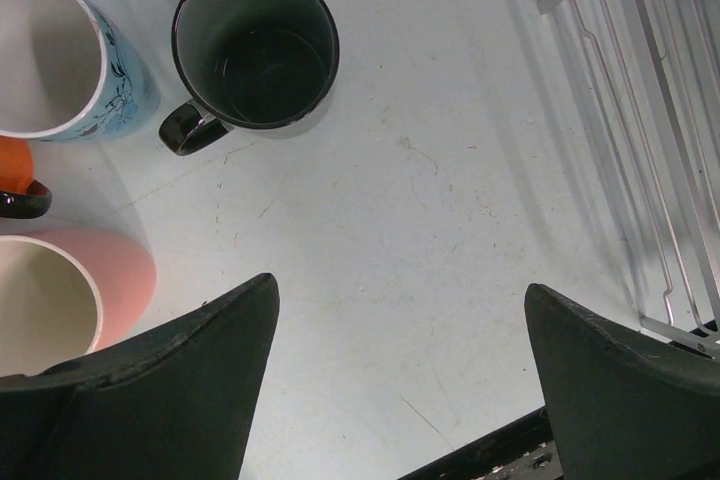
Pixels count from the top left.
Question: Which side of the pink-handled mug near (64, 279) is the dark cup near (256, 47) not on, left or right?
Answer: left

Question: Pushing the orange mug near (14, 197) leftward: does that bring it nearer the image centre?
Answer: no

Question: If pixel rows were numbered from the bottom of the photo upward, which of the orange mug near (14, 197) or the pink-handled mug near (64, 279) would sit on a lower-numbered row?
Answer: the pink-handled mug

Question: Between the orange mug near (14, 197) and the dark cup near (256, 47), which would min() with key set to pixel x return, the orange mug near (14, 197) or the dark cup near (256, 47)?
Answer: the orange mug

